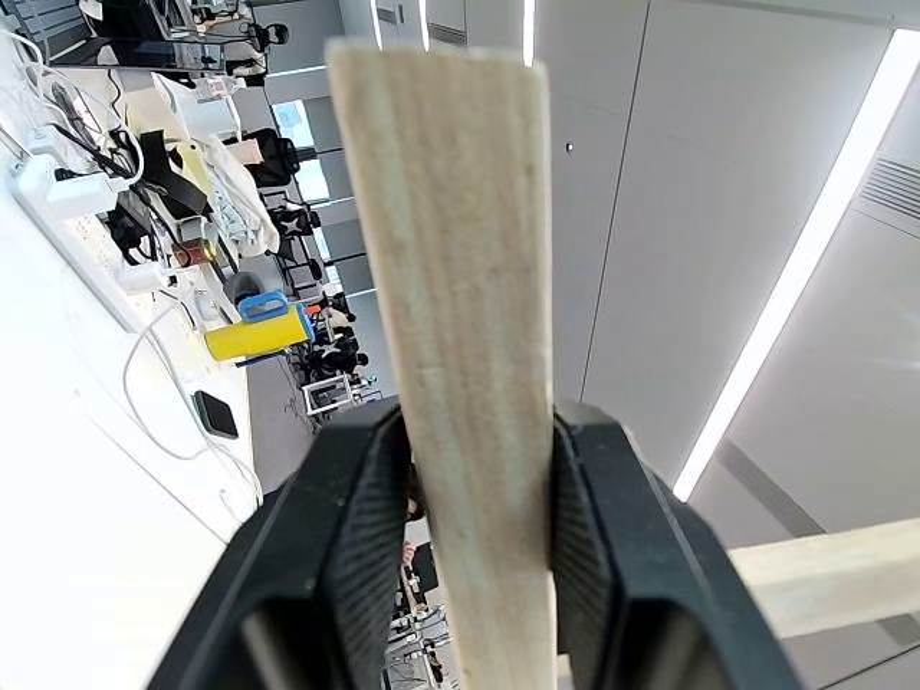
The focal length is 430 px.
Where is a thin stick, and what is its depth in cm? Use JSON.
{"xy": [442, 128], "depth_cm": 5.9}
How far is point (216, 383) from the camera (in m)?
0.895
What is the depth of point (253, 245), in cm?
151.9
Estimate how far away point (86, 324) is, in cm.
51.9
